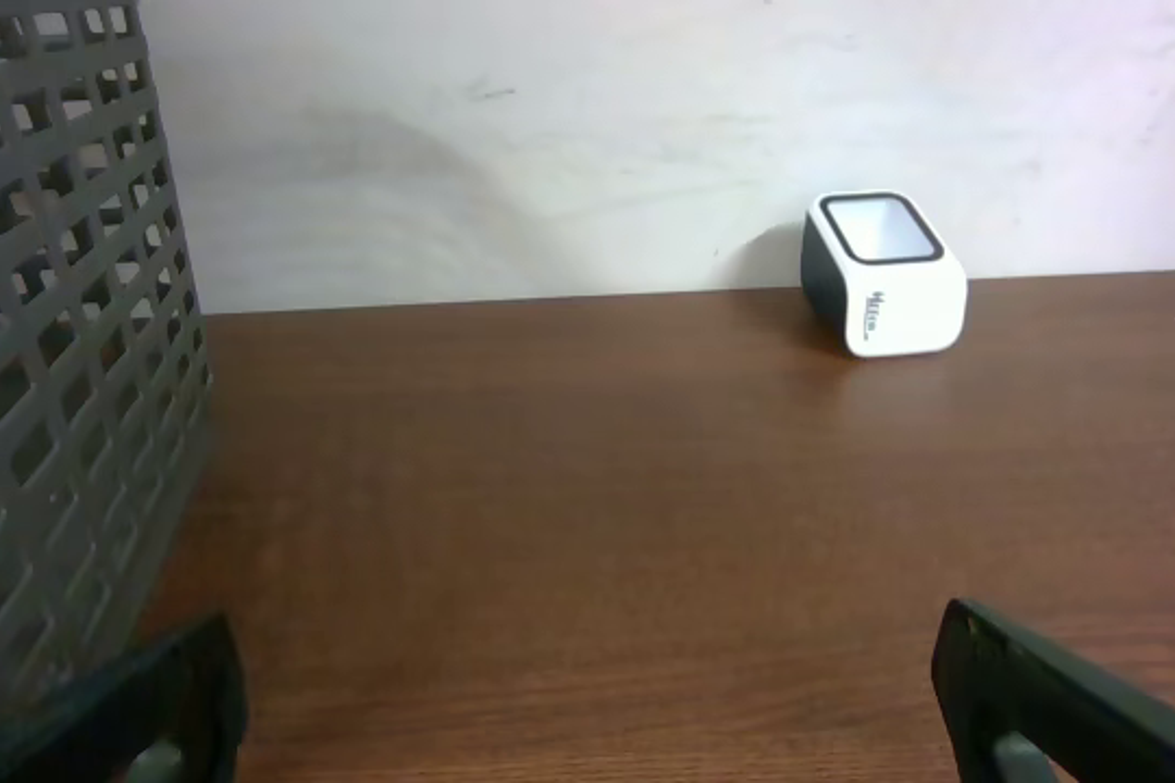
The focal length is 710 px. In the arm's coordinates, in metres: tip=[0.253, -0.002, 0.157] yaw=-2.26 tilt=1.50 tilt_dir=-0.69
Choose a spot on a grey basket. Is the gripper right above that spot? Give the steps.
Grey basket: pixel (51, 355)
Going straight down, the gripper lands: below the image
Offset right in the image ≈ -0.186 m
Offset up in the image ≈ 0.147 m
Image right, in the arm's axes = (cos(yaw), sin(yaw)) = (cos(-2.26), sin(-2.26)) = (-0.636, -0.772)
Image up, in the arm's axes = (-sin(yaw), cos(yaw)) = (0.772, -0.636)
Move = offset right * image right + offset up * image up = -0.186 * (-0.636, -0.772) + 0.147 * (0.772, -0.636) = (0.232, 0.050) m
Target = tip + move = (0.253, -0.002) + (0.232, 0.050) = (0.485, 0.048) m
Length of the move = sqrt(0.232^2 + 0.050^2) = 0.237 m
Lined up (within 0.02 m)? 0.237 >= 0.02, so no
